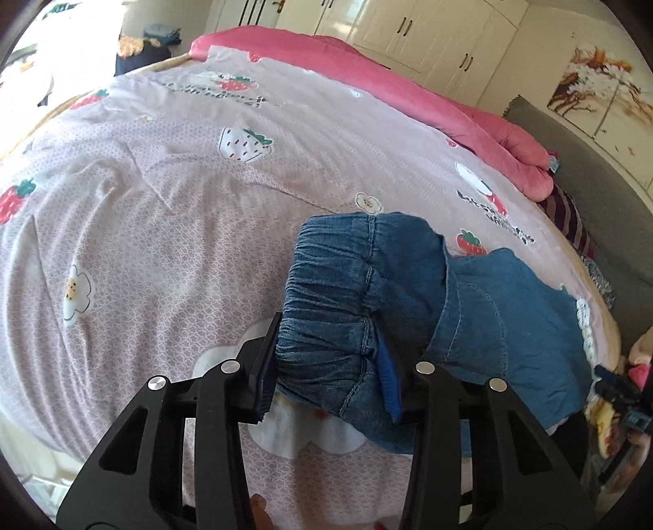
- the spot at 154,229 depth value: 5.4 inches
- the spot at 259,437 depth value: 3.8 inches
- the spot at 366,152 depth value: 13.0 inches
- the spot at 218,295 depth value: 5.1 inches
